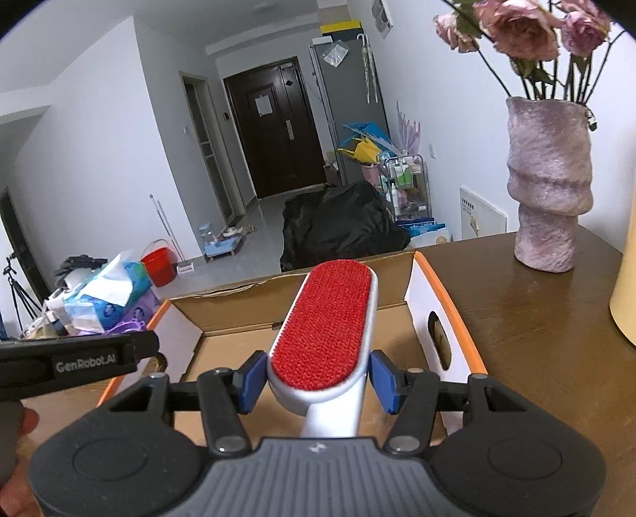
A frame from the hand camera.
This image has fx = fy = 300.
**Which is farther from the spot the photo was taken from, the lint brush at (328, 322) or the spot at pixel (456, 296)?**
spot at pixel (456, 296)

**Which has the larger distance to the camera, the spot at pixel (398, 291) or the desk at (537, 338)?**
spot at pixel (398, 291)

**Estimate how far from the lens the spot at pixel (251, 492) is. [cm] No need to be exact.**
4

**Find the distance between the vase at (549, 187) and the camera. [cm] No need to be exact.**
27

